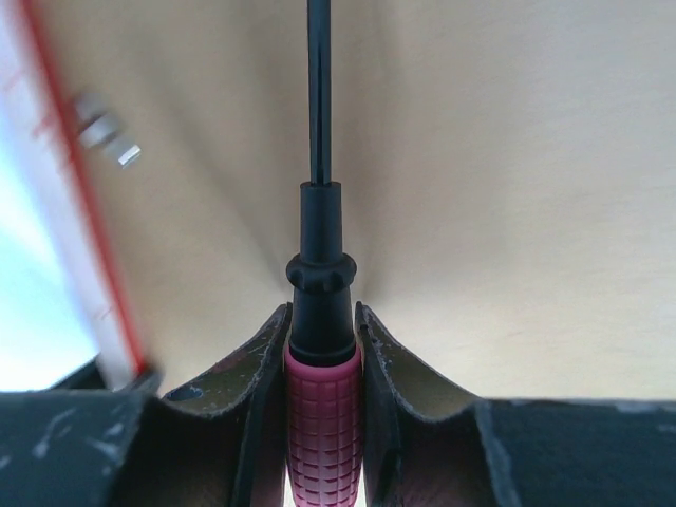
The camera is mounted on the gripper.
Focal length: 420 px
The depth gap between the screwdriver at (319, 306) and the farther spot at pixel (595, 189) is 2 centimeters.
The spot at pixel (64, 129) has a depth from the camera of 13 centimeters.
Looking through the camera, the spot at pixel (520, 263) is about 14 centimeters away.
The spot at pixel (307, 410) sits 10 centimeters from the camera.
